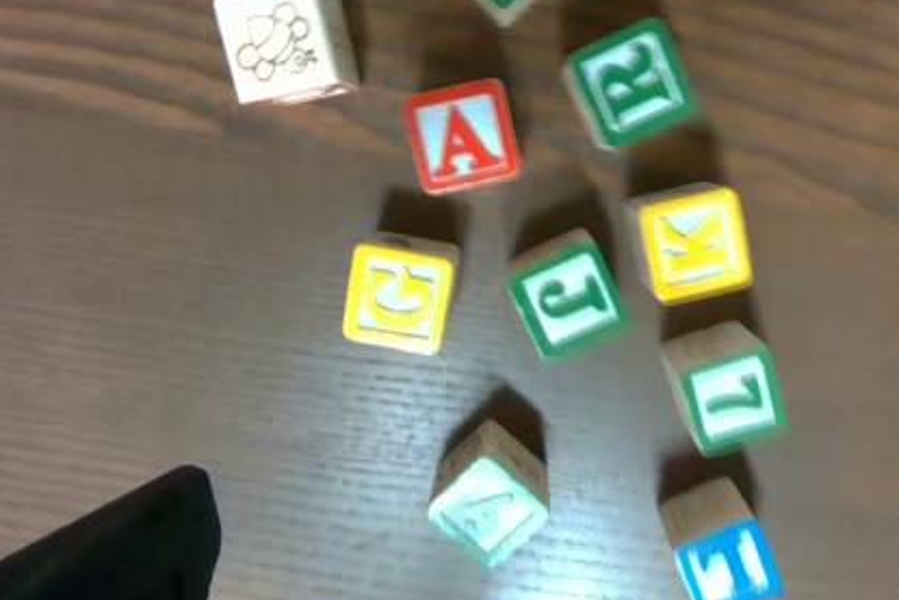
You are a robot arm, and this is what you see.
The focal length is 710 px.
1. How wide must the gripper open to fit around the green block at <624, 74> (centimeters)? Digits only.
3.4
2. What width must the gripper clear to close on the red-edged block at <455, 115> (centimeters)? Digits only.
3.0
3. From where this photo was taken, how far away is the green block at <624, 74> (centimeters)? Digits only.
20.7
